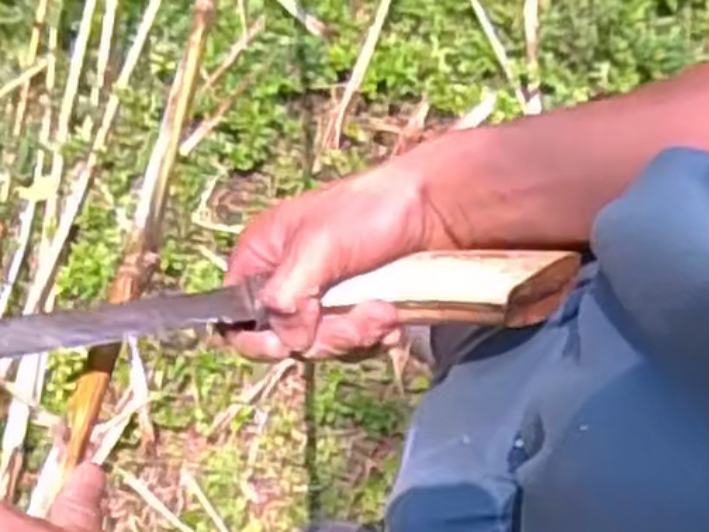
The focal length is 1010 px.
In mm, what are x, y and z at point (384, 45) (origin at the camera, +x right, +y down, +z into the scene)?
(51, -394, 1846)

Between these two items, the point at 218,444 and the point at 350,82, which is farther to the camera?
the point at 350,82

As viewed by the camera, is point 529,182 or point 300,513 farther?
point 300,513

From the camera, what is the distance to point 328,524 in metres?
1.43

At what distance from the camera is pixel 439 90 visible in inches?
70.03

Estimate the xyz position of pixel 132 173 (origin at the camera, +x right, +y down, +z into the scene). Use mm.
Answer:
(-349, -146, 1569)

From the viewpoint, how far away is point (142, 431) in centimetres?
145.7

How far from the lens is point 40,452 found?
1447 millimetres

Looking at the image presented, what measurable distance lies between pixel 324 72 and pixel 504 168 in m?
1.36

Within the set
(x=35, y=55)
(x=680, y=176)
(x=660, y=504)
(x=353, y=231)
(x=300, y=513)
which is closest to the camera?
(x=660, y=504)

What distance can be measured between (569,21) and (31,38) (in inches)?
37.19

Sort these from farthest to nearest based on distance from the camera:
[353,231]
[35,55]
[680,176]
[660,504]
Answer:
[35,55] → [353,231] → [680,176] → [660,504]

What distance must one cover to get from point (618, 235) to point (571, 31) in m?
1.52

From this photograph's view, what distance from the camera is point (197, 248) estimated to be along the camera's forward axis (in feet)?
4.96

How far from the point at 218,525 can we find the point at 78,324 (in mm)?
1025

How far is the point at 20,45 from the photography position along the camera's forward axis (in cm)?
173.9

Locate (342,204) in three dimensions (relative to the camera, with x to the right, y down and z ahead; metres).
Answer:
(-0.006, -0.027, 0.452)

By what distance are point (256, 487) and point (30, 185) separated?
0.59m

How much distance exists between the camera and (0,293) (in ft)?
4.89

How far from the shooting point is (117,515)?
56.32 inches

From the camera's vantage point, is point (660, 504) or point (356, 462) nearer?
point (660, 504)

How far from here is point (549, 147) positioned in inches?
18.23

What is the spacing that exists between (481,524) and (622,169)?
0.16m
